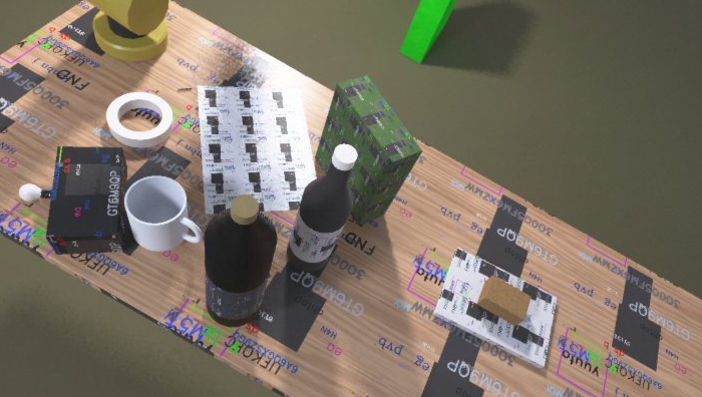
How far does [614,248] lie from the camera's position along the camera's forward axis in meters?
2.030

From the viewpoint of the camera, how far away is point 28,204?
0.815m

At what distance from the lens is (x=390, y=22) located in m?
2.426

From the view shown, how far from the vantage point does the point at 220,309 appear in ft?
2.381

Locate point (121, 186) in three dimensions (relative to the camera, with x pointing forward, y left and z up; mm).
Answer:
(818, 371, 18)

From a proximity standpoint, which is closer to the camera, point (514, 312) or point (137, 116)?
point (514, 312)

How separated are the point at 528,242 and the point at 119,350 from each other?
44.73 inches

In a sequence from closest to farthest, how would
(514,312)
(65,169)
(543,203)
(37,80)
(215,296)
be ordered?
(215,296) → (65,169) → (514,312) → (37,80) → (543,203)

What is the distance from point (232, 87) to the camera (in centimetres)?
103.9

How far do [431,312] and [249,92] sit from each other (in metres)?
0.576

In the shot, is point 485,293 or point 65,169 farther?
point 485,293

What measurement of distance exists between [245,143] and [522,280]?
603mm

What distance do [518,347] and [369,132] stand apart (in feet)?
1.539

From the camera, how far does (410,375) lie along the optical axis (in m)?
0.814

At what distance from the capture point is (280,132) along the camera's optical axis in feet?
3.309

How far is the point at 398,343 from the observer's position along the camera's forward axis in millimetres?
838

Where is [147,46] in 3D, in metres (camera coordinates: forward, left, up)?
(0.997, 0.398, 0.298)
